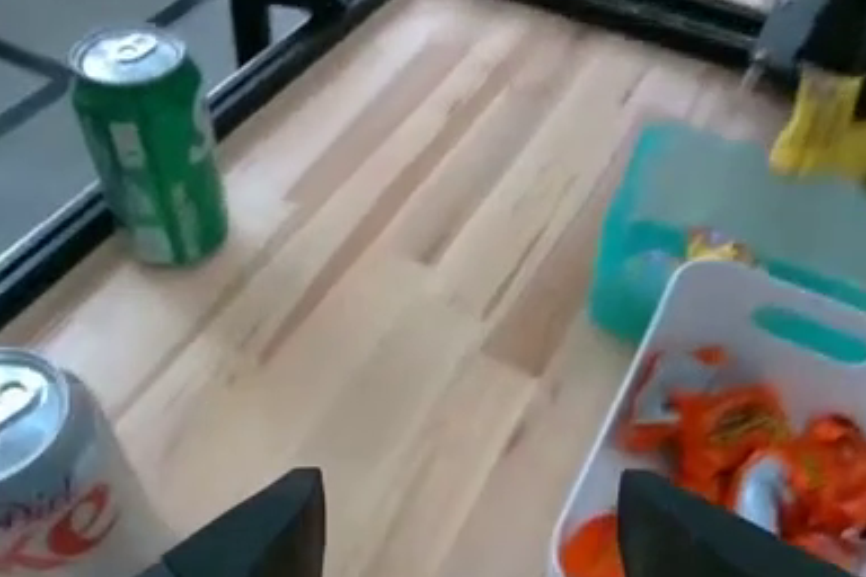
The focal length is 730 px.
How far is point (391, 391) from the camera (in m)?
0.39
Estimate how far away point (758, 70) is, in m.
0.58
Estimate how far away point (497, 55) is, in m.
0.59
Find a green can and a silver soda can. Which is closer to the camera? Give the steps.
Green can: at (140, 104), depth ≈ 34.6 cm
Silver soda can: at (10, 463), depth ≈ 22.2 cm
Comparison: 22.2 < 34.6
Answer: silver soda can
